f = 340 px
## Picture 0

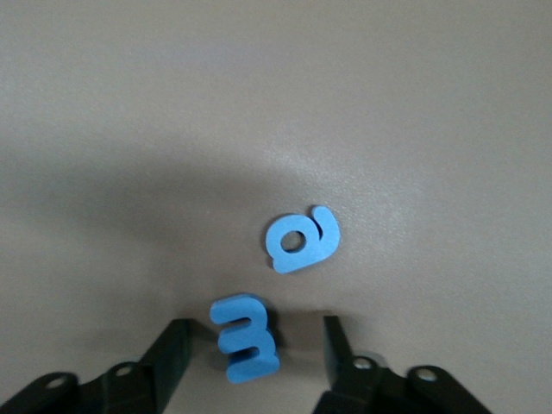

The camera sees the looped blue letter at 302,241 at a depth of 15.3 cm.
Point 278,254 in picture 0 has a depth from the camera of 14.6 cm.
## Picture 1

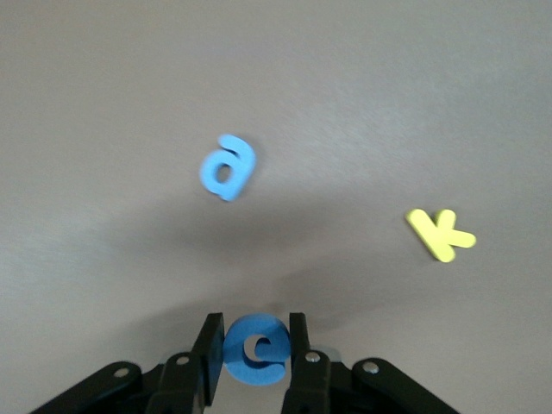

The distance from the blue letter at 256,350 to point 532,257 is 15.8 cm.
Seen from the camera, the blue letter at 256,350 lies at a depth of 15.2 cm.
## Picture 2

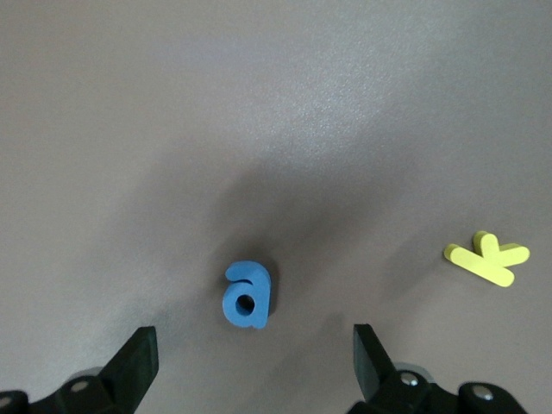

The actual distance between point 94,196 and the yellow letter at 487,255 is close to 19.9 cm.
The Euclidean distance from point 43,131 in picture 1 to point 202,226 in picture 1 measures 10.7 cm.
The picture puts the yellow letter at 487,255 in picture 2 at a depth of 15.9 cm.
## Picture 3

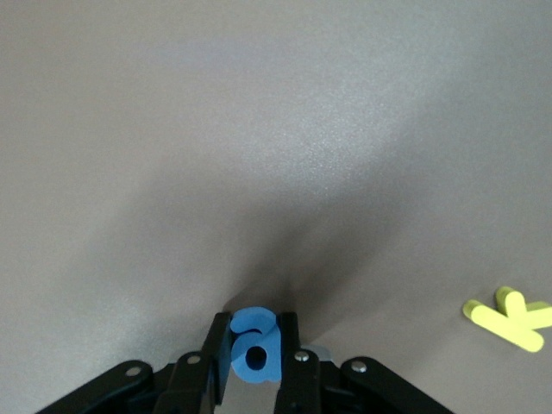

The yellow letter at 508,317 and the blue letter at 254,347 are 11.0 cm apart.
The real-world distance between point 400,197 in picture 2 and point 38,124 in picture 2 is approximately 18.8 cm.
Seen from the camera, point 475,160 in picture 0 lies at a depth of 16.0 cm.
